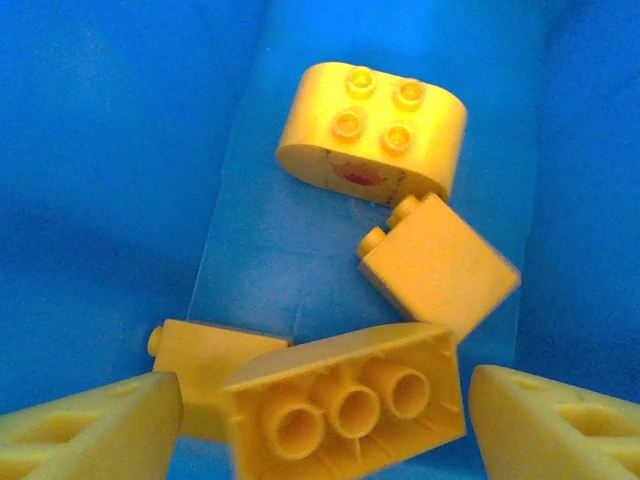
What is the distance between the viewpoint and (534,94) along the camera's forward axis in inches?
6.56

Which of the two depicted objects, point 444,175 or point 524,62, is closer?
point 444,175

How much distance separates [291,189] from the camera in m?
0.159

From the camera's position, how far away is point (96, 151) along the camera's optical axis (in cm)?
8.9

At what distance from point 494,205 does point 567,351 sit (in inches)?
2.51

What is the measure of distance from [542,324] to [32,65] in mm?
151

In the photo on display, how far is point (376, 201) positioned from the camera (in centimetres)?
15.5

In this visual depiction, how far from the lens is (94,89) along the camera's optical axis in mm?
85

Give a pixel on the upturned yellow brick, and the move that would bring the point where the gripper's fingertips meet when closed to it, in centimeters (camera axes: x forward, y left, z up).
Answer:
(345, 405), offset (-1.1, -0.4, 0.0)

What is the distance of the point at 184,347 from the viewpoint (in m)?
0.117

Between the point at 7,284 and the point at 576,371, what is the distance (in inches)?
5.38

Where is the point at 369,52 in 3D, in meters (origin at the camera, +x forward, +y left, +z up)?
(0.172, -0.021, 0.083)

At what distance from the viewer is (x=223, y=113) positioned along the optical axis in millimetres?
155

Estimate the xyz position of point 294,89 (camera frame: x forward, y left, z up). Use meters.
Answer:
(0.169, 0.012, 0.066)

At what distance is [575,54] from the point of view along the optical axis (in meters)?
0.146

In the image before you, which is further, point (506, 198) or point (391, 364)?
point (506, 198)

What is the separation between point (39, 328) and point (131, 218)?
1.47 inches

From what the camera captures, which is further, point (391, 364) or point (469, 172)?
point (469, 172)
